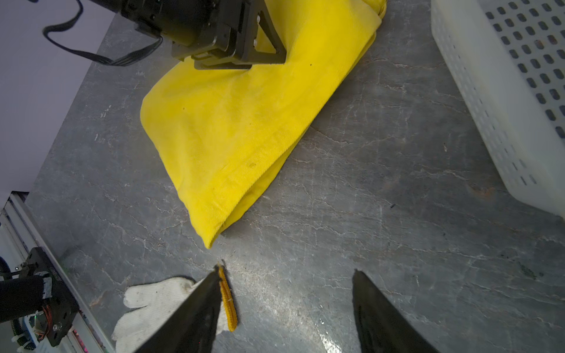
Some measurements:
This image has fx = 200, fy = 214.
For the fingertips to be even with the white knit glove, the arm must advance 4 inches.
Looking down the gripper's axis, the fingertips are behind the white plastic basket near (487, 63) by 3 inches.
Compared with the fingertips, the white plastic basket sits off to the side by 5 inches to the right.
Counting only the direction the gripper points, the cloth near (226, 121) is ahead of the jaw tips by 8 inches.
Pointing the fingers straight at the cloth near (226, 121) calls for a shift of 3 inches to the left and 1 inch up.
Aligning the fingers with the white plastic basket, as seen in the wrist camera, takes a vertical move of 4 inches up.
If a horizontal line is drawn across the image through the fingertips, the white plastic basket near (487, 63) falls above it.
